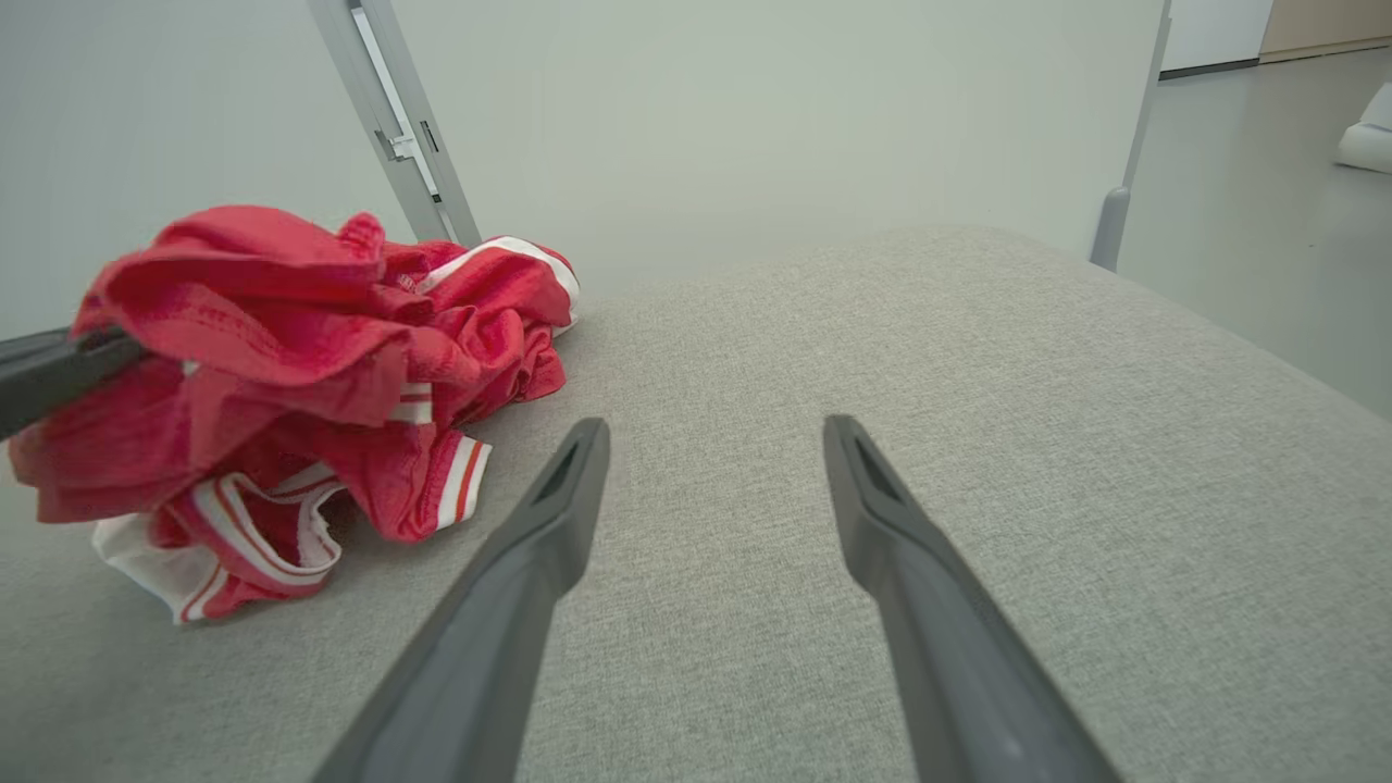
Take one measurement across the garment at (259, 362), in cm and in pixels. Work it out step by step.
True size ≈ 14.6 cm
Edges: (115, 261), (473, 512)
Size in pixels = √((473 − 115)² + (512 − 261)²) = 437 px
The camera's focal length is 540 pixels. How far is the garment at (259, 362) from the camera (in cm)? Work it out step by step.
Depth = focal length × true size / size in pixels = 540 × 14.6 / 437 = 18.0 cm
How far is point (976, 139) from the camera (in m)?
0.73
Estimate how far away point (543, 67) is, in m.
0.62
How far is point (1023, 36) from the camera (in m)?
0.67
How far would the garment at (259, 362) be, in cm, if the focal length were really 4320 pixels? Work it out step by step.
Depth = focal length × true size / size in pixels = 4320 × 14.6 / 437 = 144.3 cm
